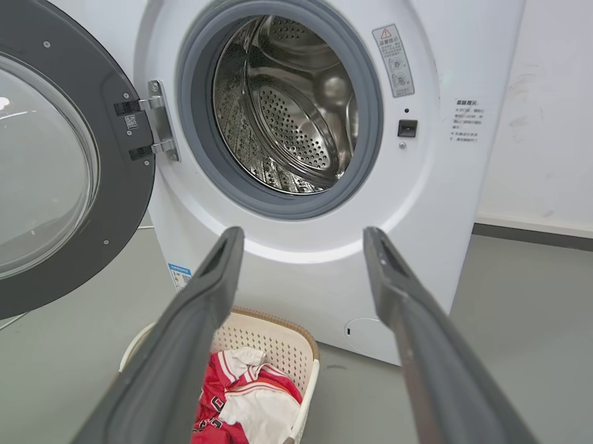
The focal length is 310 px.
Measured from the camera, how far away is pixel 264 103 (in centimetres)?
85.4

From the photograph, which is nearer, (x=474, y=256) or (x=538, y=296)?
(x=538, y=296)

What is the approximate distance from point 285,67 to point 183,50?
1.242 ft

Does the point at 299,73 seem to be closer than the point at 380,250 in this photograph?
No

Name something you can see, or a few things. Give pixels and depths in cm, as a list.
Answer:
- dark skirting strip [578, 242]: 89.1 cm

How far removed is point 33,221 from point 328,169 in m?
0.662

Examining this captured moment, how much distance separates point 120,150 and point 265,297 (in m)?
0.381

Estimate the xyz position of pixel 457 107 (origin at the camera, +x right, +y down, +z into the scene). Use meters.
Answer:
(0.180, -0.129, 0.338)

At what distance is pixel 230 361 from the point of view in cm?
59.2

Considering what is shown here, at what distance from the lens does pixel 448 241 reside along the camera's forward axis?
1.385ft

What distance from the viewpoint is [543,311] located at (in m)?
0.721

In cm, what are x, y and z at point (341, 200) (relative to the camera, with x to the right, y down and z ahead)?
(7.0, -3.5, 47.7)

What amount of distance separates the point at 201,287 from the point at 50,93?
48.2cm

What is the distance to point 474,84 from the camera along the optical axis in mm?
321

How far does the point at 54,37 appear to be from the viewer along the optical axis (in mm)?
389

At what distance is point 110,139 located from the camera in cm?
47.4

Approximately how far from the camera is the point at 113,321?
0.791 m

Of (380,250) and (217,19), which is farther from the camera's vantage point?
(217,19)
